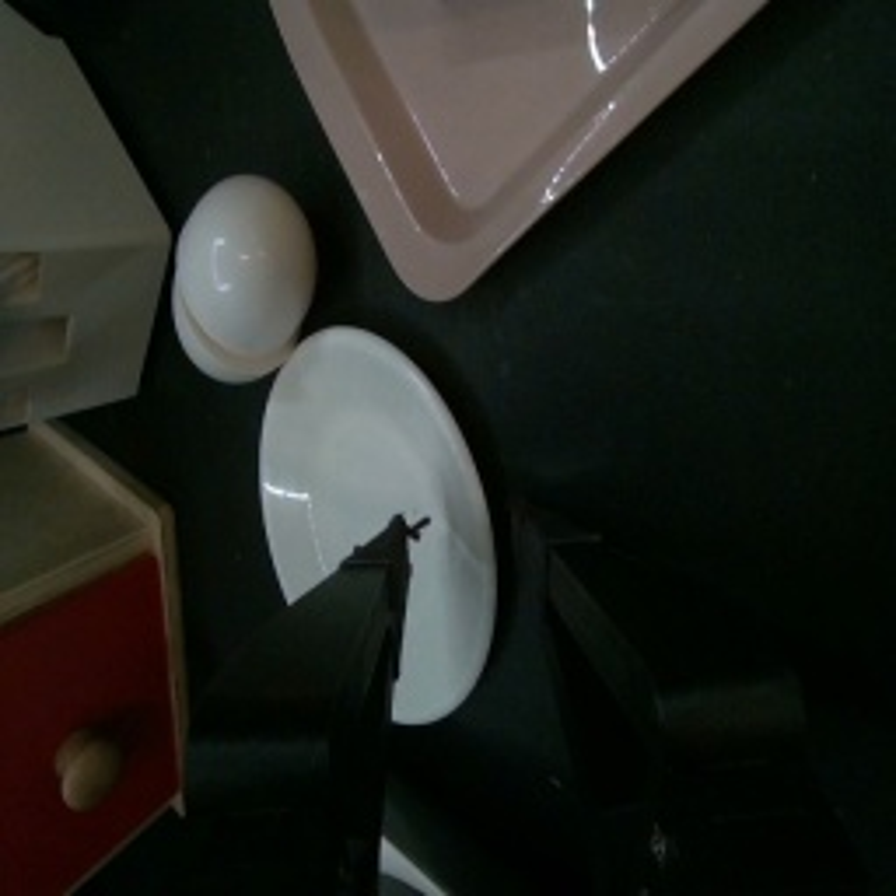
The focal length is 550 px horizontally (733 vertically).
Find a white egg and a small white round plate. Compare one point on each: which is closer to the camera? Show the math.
White egg: at (250, 278), depth ≈ 14.8 cm
Small white round plate: at (369, 474), depth ≈ 17.2 cm
Depths: 14.8 < 17.2
Closer: white egg
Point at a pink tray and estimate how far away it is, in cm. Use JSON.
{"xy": [526, 110], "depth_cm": 12.0}
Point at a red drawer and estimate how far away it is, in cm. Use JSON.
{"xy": [82, 649], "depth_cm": 23.5}
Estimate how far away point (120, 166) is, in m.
0.204
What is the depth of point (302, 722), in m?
0.072
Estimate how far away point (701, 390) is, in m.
0.113
